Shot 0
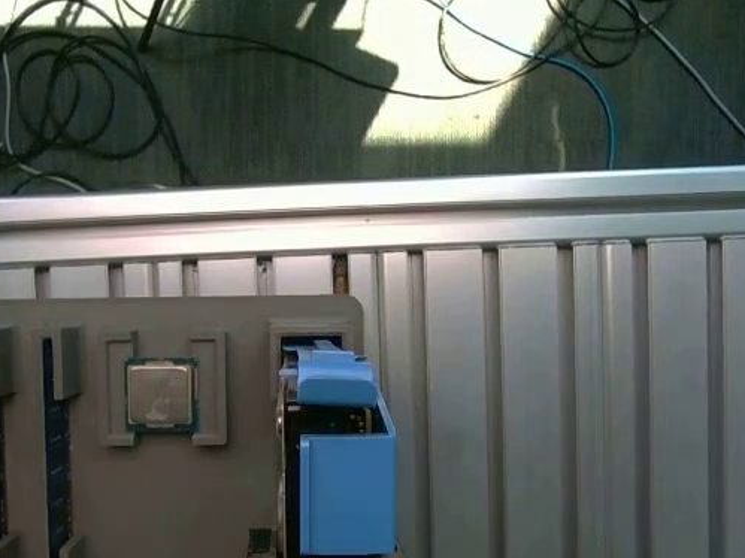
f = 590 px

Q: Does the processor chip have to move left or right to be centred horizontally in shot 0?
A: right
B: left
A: A
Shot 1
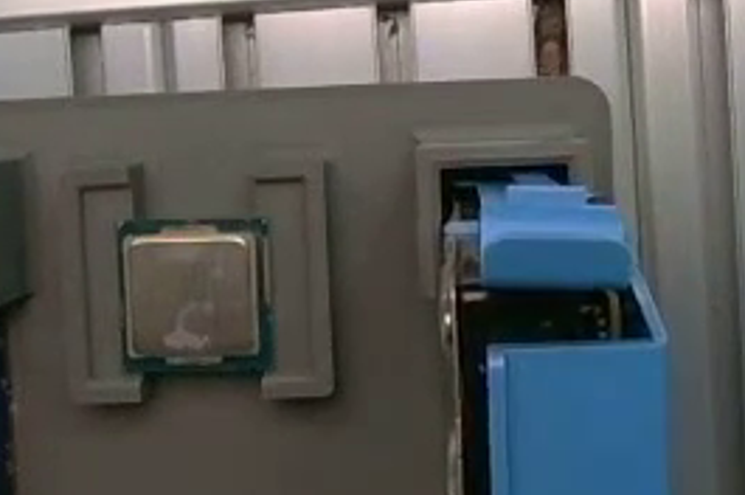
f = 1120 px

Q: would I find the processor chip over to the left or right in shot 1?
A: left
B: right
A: A
